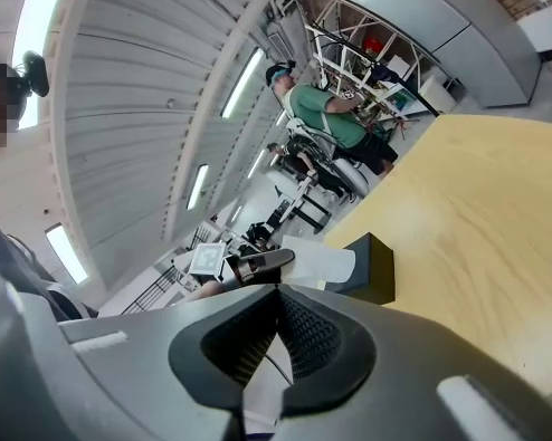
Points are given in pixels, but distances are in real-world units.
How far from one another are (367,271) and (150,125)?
8.370 feet

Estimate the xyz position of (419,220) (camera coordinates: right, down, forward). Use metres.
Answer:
(0.284, 0.007, 0.278)

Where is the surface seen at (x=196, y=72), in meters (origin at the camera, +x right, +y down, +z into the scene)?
(-1.060, -1.909, 1.590)

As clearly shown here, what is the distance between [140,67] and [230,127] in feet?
8.012

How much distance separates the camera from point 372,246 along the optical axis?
0.936 ft

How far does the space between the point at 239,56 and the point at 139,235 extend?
3.722 meters

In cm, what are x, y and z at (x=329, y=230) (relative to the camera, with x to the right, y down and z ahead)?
(90.9, 18.3, 284.8)

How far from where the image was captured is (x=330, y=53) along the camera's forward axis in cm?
214.1

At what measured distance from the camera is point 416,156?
1.251ft

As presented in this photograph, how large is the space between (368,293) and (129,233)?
3608 millimetres

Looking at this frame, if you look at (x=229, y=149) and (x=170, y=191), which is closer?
(x=170, y=191)

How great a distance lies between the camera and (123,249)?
2.586 meters

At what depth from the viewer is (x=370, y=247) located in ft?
0.926

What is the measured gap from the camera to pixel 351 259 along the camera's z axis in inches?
11.76

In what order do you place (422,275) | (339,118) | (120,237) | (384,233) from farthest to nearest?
(120,237) > (339,118) > (384,233) > (422,275)

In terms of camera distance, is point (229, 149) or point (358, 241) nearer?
point (358, 241)

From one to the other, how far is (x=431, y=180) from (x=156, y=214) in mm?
3885

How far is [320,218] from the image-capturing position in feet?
12.157

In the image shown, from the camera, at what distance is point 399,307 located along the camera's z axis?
0.724 ft

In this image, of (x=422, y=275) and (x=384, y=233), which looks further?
(x=384, y=233)

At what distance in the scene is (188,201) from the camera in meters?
3.312

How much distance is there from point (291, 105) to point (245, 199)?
12.591 ft

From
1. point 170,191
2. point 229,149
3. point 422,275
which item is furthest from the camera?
point 229,149
